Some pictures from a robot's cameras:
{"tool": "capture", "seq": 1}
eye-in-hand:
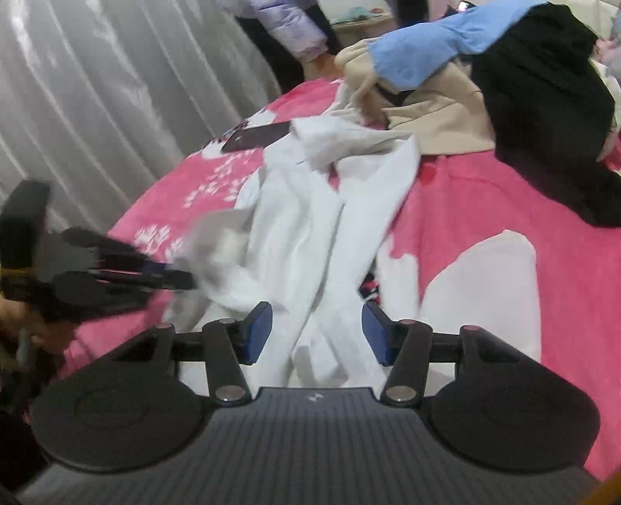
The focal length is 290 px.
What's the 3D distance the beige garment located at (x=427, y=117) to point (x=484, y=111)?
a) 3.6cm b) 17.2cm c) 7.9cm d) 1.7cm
c)

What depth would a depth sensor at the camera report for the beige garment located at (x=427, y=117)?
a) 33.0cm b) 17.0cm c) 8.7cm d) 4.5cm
a)

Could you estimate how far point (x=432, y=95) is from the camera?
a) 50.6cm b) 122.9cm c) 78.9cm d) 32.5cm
d)

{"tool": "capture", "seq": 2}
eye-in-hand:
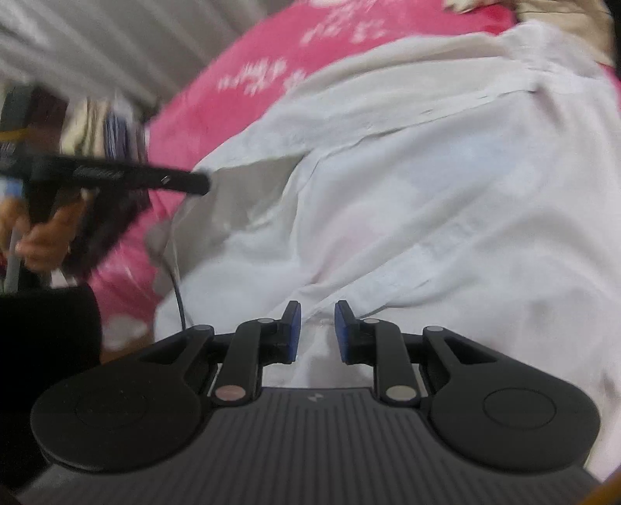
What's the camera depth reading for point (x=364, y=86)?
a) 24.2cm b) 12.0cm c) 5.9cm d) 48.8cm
a)

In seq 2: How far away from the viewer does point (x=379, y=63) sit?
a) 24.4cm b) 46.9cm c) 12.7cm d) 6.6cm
a)

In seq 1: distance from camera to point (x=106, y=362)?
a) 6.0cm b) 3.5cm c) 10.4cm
a)

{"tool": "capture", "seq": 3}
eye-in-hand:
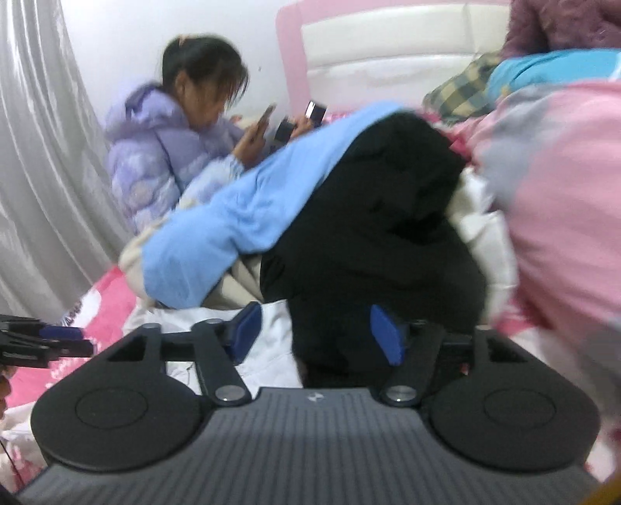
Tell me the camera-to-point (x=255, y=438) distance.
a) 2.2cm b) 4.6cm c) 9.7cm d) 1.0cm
b)

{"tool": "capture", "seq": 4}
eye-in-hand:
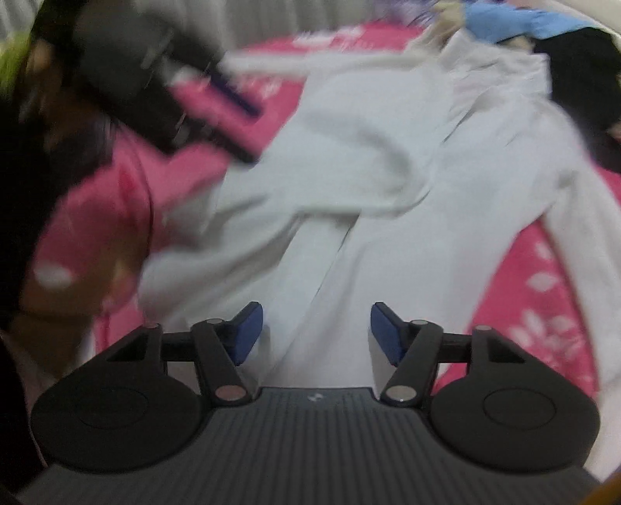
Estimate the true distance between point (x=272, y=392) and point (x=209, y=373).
1.8cm.

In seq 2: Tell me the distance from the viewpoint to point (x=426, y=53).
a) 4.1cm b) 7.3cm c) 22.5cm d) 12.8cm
c)

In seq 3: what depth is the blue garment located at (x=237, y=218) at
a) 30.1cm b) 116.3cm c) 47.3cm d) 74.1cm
a)

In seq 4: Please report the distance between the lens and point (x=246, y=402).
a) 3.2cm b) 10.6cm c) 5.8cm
c)

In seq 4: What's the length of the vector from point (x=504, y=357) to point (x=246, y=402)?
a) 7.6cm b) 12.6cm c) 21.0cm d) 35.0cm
a)

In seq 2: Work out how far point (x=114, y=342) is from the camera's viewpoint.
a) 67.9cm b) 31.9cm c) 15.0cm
b)

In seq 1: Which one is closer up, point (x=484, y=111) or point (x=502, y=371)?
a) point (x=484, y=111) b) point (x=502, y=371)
b)

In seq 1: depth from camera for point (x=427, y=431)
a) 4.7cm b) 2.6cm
a)

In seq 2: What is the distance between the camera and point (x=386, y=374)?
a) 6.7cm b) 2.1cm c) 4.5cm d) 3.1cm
a)

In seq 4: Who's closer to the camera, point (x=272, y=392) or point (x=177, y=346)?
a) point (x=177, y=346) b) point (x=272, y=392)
b)

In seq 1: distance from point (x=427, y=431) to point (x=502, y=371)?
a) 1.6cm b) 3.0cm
b)

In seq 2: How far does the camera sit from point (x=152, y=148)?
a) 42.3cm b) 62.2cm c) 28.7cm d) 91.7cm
a)

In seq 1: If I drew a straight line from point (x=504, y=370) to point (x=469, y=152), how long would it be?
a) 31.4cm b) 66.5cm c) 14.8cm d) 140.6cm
a)

